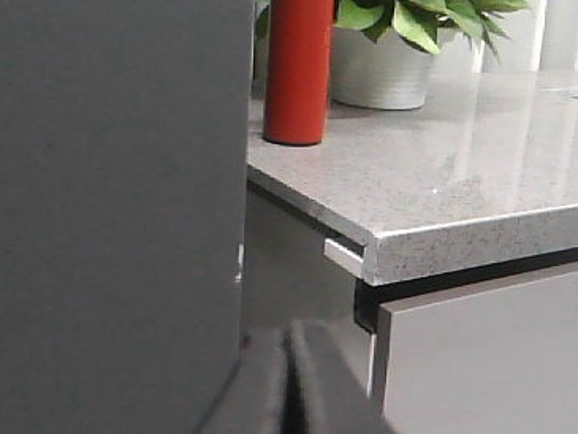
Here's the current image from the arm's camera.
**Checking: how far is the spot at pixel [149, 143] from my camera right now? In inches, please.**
about 16.5 inches

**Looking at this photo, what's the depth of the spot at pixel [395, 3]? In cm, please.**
about 100.5 centimetres

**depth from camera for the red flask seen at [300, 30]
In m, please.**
about 0.846 metres

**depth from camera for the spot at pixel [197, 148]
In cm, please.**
about 44.0 centimetres

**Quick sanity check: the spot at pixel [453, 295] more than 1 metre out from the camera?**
no

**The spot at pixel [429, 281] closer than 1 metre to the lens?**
yes

